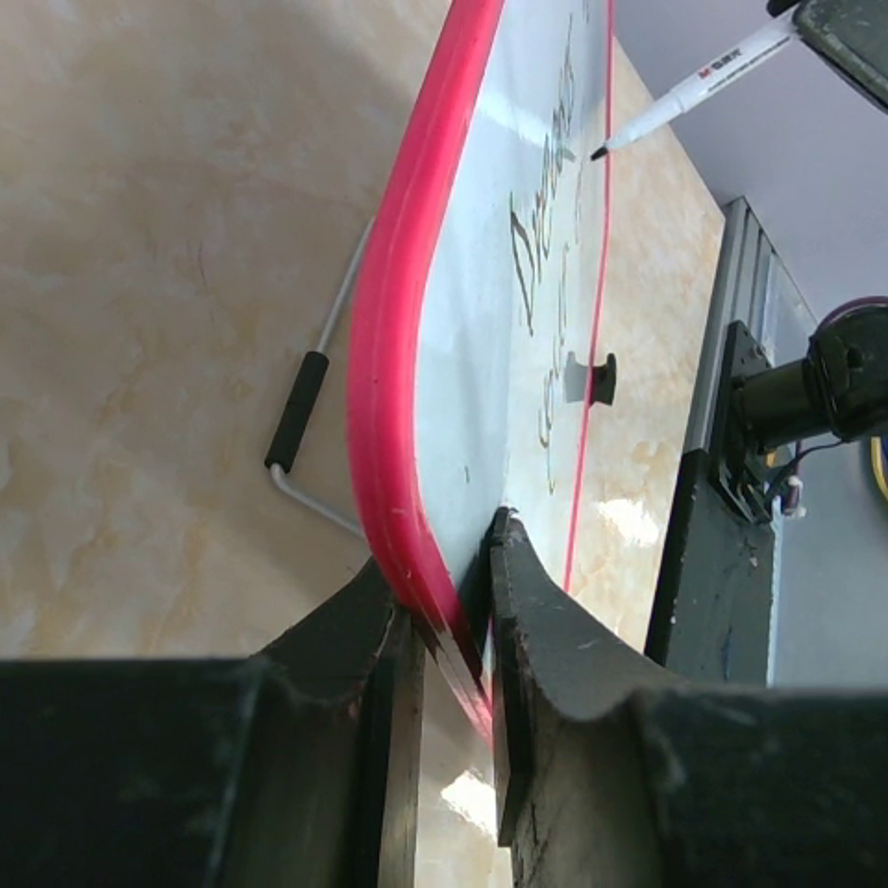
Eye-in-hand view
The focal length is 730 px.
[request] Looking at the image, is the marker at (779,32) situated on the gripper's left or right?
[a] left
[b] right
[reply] b
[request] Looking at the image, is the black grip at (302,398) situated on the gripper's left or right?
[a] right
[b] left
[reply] b
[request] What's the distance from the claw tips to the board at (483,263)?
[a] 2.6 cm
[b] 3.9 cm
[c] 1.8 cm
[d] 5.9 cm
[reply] d
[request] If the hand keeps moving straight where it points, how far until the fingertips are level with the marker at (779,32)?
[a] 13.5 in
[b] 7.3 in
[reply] b
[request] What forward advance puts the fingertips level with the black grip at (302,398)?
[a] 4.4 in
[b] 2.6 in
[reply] a
